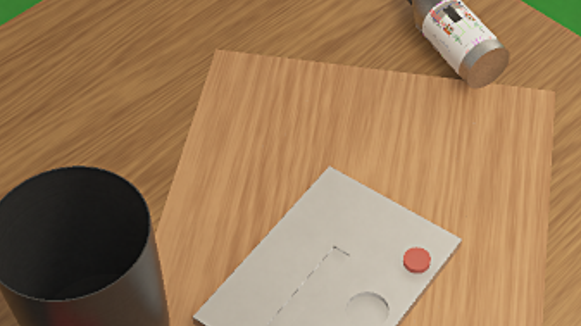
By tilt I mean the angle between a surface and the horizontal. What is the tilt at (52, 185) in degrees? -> 89°.
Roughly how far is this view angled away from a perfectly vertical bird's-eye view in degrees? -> 39°.
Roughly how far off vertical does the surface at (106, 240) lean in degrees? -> 2°.
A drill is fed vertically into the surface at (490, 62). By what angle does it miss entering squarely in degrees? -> 89°.
